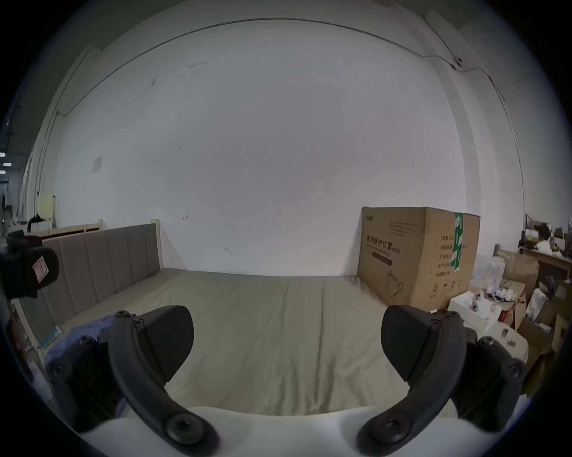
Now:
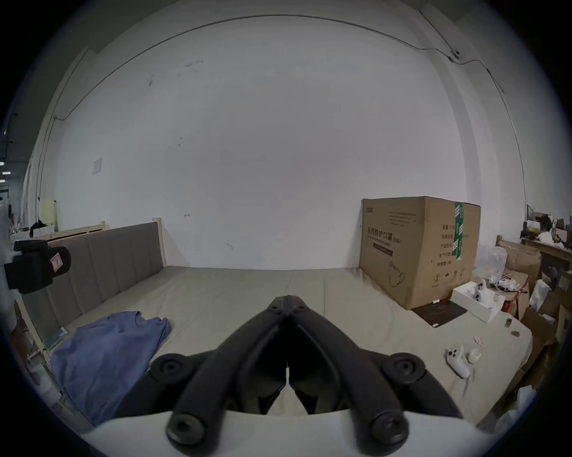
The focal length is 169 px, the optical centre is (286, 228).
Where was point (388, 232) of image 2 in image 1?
[387, 241]
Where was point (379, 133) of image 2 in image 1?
[381, 141]
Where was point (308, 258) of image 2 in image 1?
[306, 264]
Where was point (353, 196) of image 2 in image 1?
[353, 204]
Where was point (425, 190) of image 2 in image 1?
[426, 200]
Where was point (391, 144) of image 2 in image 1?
[392, 153]
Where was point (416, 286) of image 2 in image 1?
[415, 296]
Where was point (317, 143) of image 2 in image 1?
[319, 150]
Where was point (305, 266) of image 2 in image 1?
[303, 273]
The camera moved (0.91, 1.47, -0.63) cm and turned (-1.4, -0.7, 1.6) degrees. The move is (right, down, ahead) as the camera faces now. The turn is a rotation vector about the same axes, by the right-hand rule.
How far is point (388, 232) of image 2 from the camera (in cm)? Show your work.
In image 1: (387, 241)
Lens distortion: too large to triangulate
Depth by eye ≈ 79.1 cm
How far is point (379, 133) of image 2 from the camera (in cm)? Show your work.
In image 1: (381, 141)
Lens distortion: too large to triangulate
Depth by eye ≈ 101.4 cm
